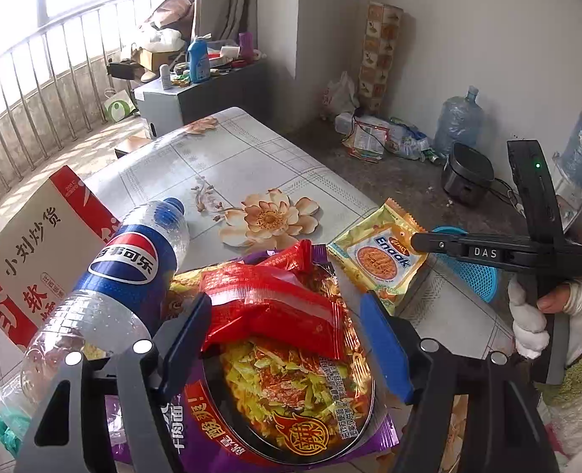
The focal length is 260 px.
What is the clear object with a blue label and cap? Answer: A plastic Pepsi bottle.
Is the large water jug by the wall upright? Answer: Yes, it is standing upright on the floor.
Please verify whether the lens is less than 10 centimetres from the surface at x=210, y=254. Answer: no
Let me know how far beyond the crumpled red wrapper located at x=273, y=304 the surface at x=361, y=272 sits along the viewing direction. Tell me briefly. Answer: 8.5 centimetres more distance.
What's the distance from my viewpoint to the purple instant-noodle bag located at x=298, y=401? Answer in a sentence. Answer: It's about 12.0 centimetres away.
Give the depth of the empty Pepsi bottle located at x=117, y=282 relative to the camera. Answer in a sentence. Answer: I'd say 11.7 centimetres.
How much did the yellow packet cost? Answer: Can't tell from the photo.
